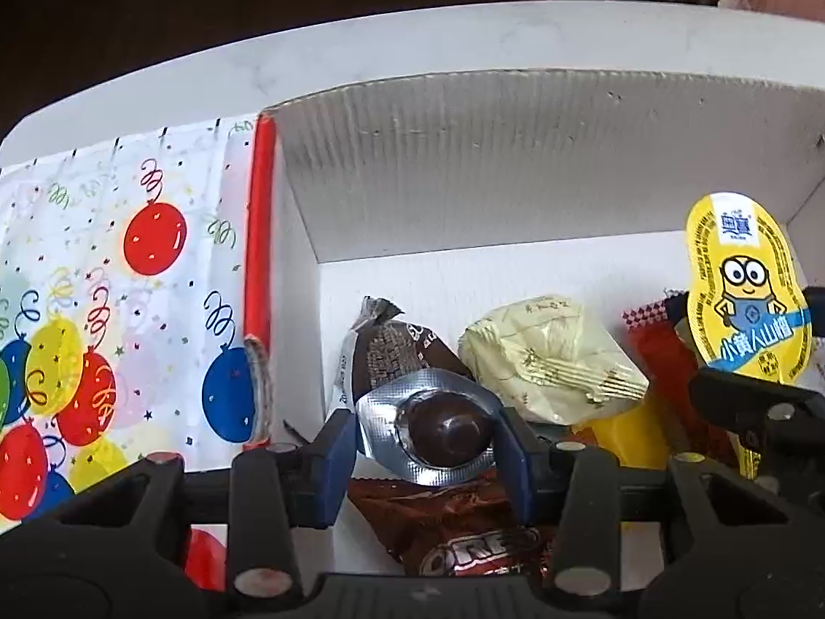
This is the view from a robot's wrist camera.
A person stands in front of the camera, facing it. Which of their hands, right or left, is nearer to the balloon-print cloth seen at (x=87, y=337)?

Right

If the balloon-print cloth seen at (x=87, y=337) were pushed directly toward the centre of the photo, which way would it move in the image, left or right?

Right

